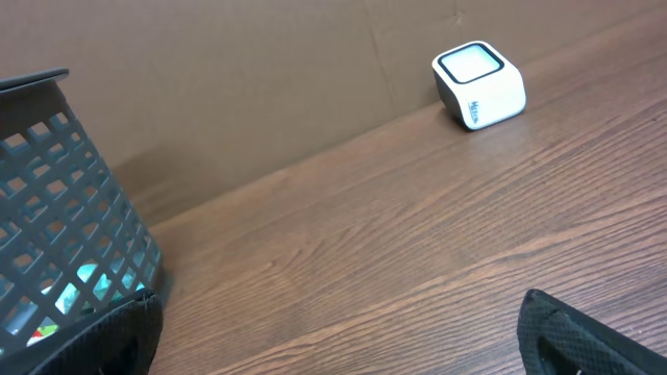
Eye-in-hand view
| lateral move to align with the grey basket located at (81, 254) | 21.8 cm to the left |
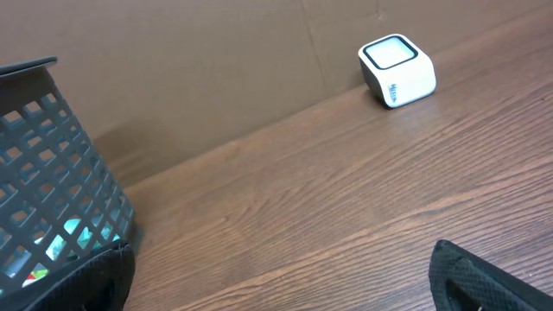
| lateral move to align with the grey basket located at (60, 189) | 22.7 cm to the left |
